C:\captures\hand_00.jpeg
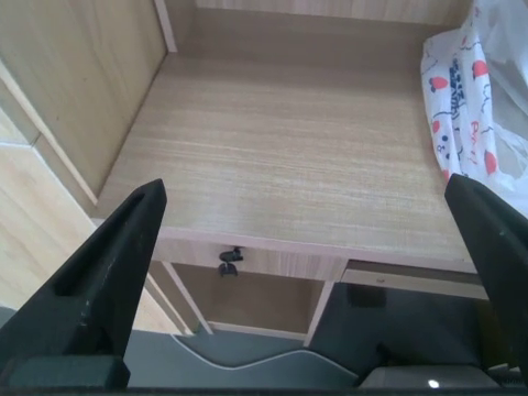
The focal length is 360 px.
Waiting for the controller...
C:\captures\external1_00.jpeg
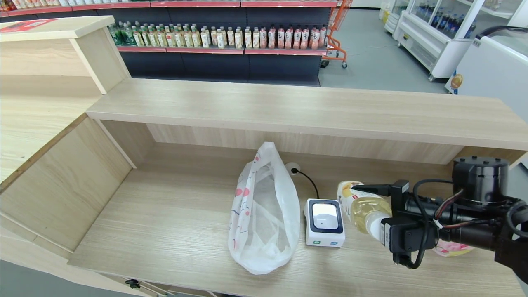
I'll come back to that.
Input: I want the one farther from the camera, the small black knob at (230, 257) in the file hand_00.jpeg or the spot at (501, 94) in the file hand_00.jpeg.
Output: Farther: the spot at (501, 94) in the file hand_00.jpeg
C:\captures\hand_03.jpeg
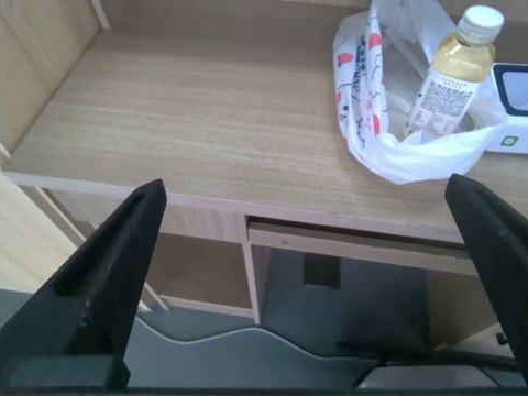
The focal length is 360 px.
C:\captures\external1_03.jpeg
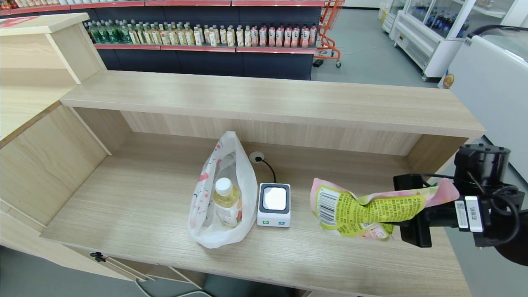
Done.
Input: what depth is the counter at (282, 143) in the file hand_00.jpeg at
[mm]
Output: It's roughly 487 mm from the lens.
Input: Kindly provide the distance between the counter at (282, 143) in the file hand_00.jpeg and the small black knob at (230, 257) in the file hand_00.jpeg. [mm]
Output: It's about 168 mm.
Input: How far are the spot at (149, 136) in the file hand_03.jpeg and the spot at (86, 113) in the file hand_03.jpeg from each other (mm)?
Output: 109 mm
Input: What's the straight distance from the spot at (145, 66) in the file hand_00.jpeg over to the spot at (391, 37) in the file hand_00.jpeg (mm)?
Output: Straight line: 420 mm.
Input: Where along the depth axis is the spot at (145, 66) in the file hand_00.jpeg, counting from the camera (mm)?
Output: It's about 525 mm away.
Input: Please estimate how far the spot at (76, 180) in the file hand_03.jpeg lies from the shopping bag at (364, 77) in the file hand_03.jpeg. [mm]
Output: Looks like 393 mm.
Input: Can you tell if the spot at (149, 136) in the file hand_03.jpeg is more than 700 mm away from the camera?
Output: No
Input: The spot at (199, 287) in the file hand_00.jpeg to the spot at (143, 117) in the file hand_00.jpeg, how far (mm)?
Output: It comes to 435 mm.
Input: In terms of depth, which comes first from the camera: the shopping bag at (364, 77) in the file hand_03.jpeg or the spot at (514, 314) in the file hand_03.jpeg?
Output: That would be the spot at (514, 314) in the file hand_03.jpeg.
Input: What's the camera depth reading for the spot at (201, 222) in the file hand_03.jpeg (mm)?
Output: Roughly 520 mm.
